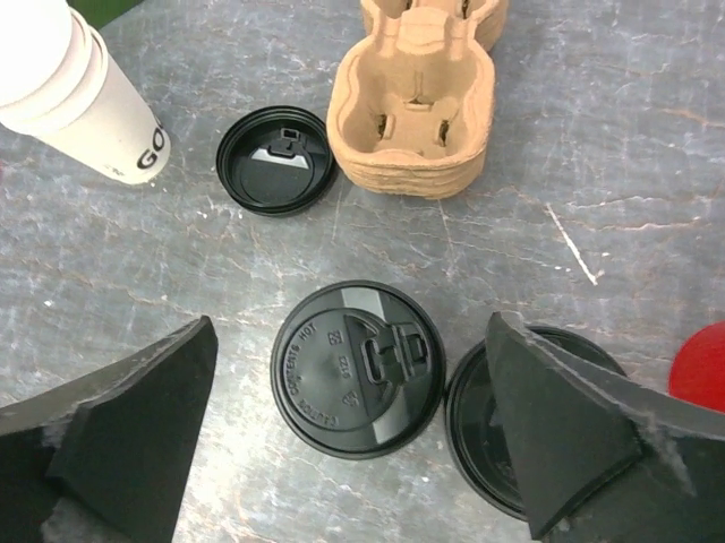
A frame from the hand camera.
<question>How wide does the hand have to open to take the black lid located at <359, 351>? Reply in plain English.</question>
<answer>For the black lid located at <359, 351>, the width is 8.6 centimeters.</answer>
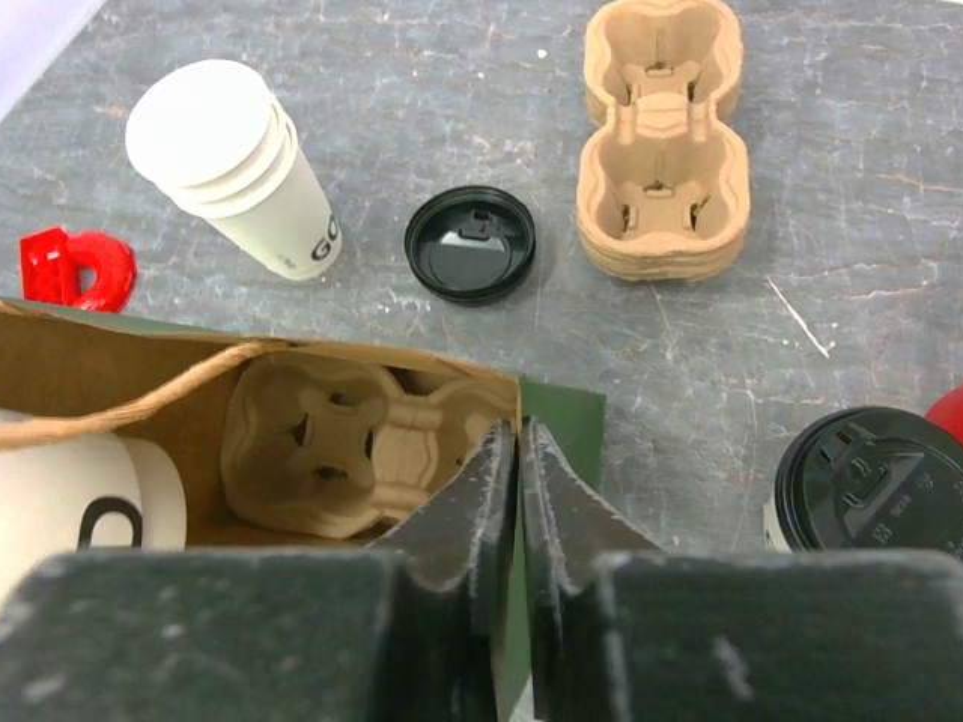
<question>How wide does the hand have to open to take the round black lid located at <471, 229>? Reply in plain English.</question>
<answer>For the round black lid located at <471, 229>, the width is 9.3 centimeters.</answer>
